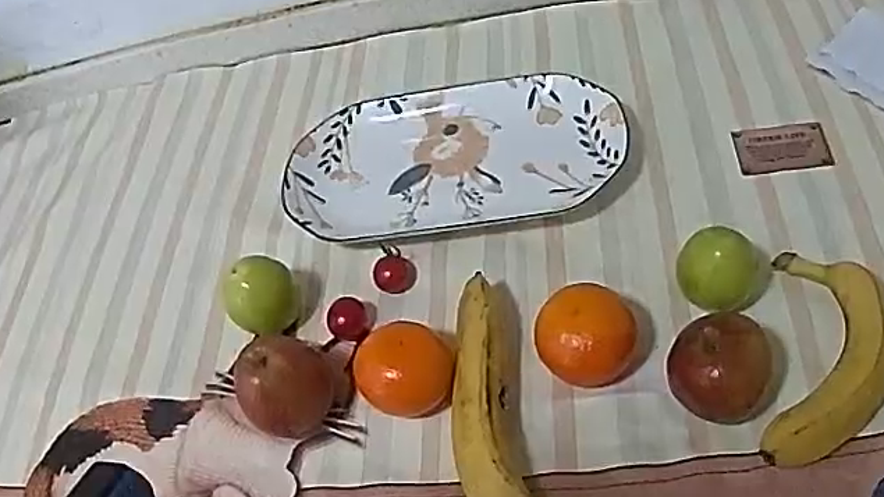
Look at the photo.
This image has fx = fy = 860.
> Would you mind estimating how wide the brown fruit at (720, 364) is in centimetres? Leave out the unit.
6.5
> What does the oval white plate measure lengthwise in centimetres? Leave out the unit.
28.2
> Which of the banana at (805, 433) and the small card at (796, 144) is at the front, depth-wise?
banana
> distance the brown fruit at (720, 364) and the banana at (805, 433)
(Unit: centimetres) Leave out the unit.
6.5
